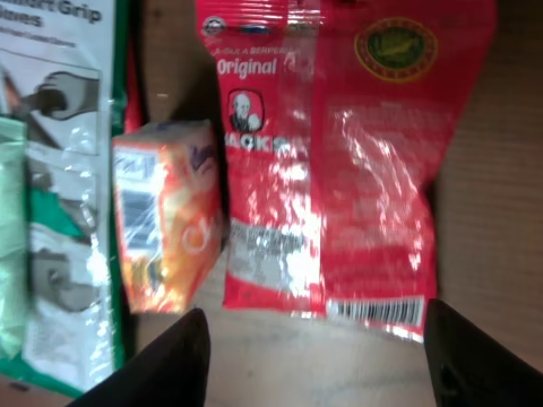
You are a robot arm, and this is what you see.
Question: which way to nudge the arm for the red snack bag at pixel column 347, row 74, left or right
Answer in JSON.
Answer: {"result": "right"}

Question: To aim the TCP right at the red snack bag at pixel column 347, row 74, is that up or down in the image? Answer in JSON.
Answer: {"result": "up"}

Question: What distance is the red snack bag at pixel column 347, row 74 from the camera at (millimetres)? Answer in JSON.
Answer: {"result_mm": 131}

